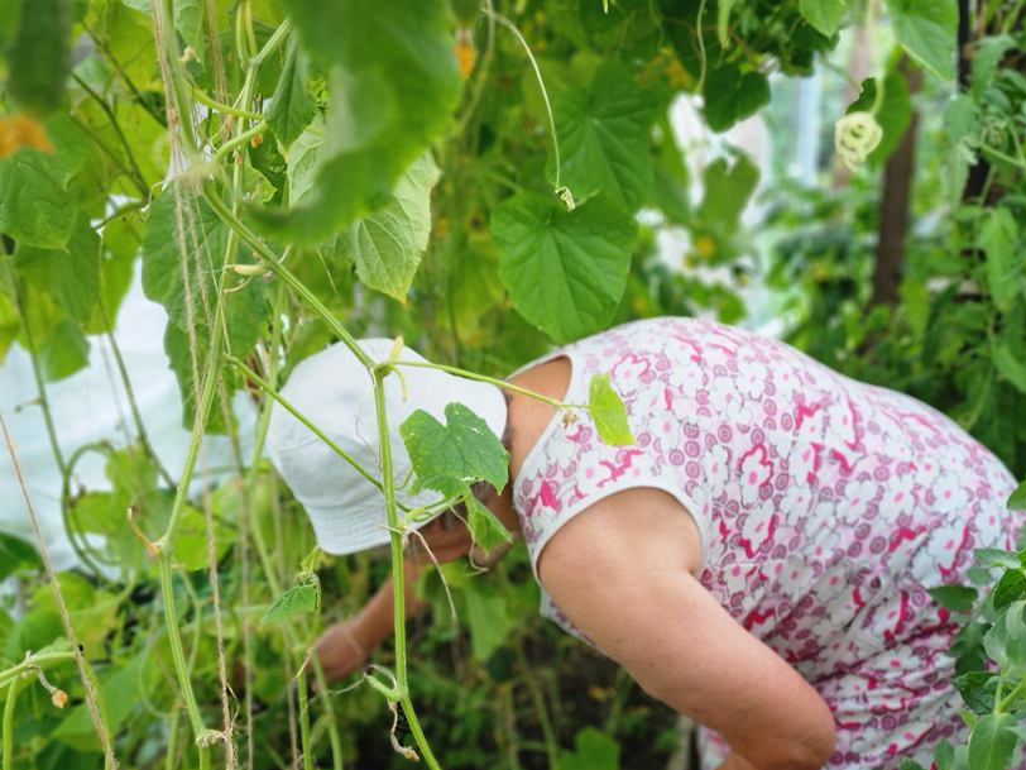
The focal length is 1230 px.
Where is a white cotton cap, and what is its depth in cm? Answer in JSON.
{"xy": [359, 438], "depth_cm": 124.1}
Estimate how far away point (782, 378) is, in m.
1.349
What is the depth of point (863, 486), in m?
1.363
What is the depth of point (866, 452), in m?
1.373
